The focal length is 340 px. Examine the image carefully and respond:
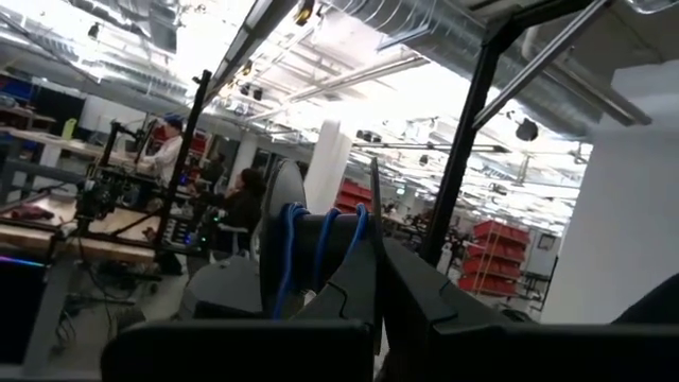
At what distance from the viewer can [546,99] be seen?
3.168 metres

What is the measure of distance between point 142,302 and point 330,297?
3.199 m

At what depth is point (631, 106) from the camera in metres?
2.857

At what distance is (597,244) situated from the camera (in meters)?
3.057

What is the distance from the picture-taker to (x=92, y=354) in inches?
75.88

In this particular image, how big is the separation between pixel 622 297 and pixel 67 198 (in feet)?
13.653

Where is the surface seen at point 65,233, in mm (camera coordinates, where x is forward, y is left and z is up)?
(1637, 1331, -194)

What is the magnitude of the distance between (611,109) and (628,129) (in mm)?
305

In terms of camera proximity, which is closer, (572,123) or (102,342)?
(102,342)

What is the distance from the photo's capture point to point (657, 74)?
2.809 meters

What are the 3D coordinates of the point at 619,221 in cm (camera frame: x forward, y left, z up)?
(294.5, -240.5, -23.8)

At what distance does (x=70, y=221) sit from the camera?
175.4cm

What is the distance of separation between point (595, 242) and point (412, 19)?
2.534 meters

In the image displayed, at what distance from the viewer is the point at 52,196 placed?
2.066 meters

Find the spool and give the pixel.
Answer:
(318,255)

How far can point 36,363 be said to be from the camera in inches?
67.11

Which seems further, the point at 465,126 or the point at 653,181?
the point at 653,181

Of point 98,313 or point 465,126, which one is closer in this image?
point 465,126
